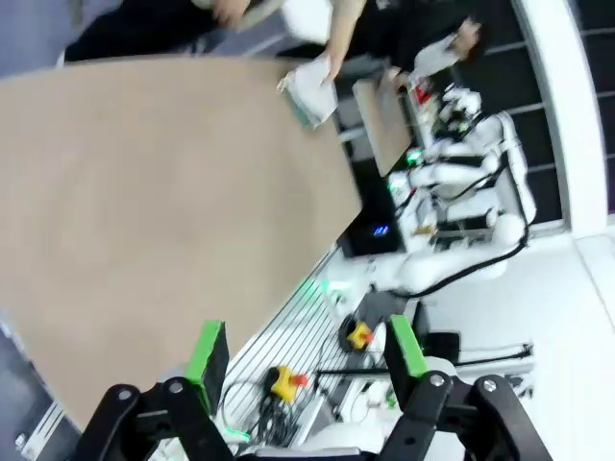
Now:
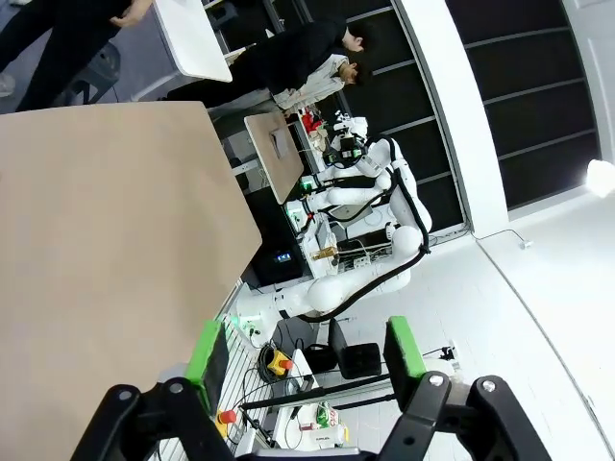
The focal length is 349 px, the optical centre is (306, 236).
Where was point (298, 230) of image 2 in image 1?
[398, 204]
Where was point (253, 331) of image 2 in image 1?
[339, 300]
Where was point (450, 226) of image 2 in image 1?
[549, 221]
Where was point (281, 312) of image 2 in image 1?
[370, 285]
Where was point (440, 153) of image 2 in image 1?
[546, 143]
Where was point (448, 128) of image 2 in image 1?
[555, 118]
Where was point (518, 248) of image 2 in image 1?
[611, 255]
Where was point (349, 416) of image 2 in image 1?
hidden
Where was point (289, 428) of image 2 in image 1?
[357, 403]
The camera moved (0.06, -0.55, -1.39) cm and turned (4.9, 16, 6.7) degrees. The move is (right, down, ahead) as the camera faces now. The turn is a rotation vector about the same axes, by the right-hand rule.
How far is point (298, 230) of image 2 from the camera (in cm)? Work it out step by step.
In image 1: (398, 204)
Lens distortion: small
Without the rotation = (398, 204) rotated by (-4.9, -16, -6.7) degrees = (296, 230)
Disparity in x = 296 − 298 = -2 px, too small to triangulate
Depth ≈ 236.5 cm
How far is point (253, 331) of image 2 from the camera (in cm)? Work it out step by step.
In image 1: (339, 300)
Lens distortion: small
Without the rotation = (339, 300) rotated by (-4.9, -16, -6.7) degrees = (250, 334)
Disparity in x = 250 − 253 = -3 px, too small to triangulate
Depth ≈ 123.7 cm
